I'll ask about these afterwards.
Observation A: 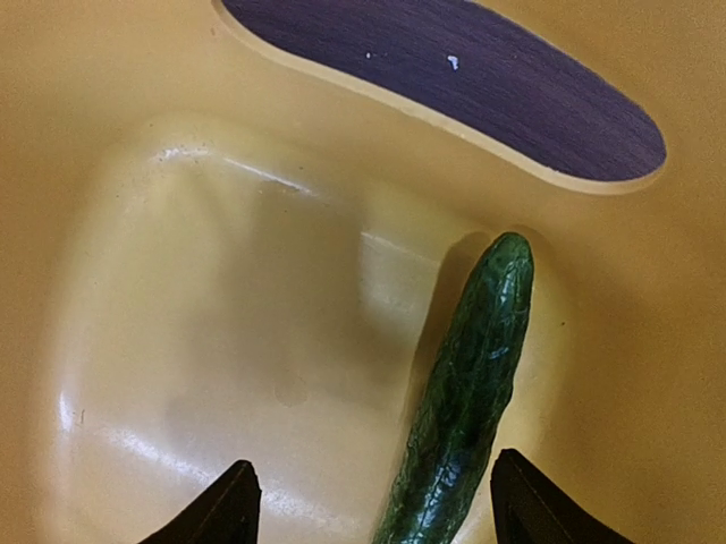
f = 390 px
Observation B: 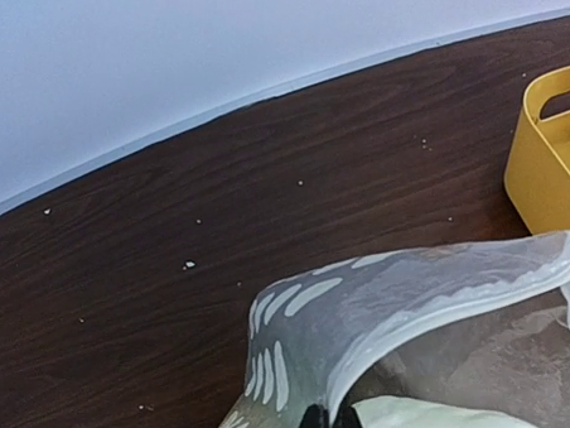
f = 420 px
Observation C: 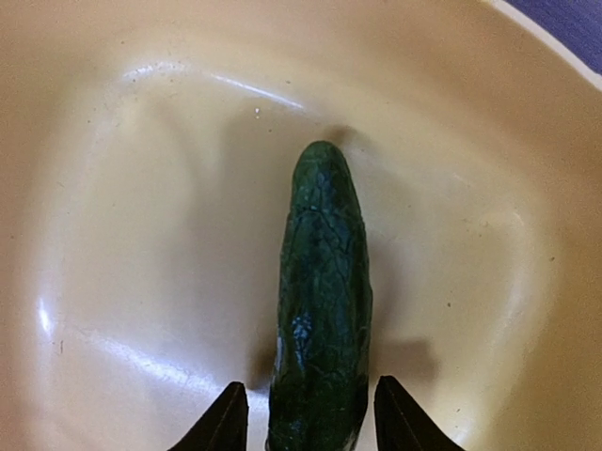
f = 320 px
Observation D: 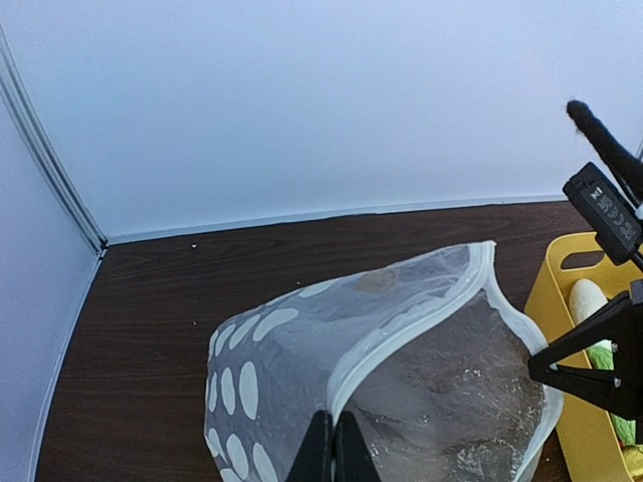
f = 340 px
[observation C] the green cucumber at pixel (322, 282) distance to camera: 75 mm
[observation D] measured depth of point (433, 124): 486 mm
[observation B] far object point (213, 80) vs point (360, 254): point (213, 80)
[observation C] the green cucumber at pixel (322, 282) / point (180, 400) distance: 78 mm
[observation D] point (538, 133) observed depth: 494 mm
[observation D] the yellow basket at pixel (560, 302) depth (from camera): 285 mm
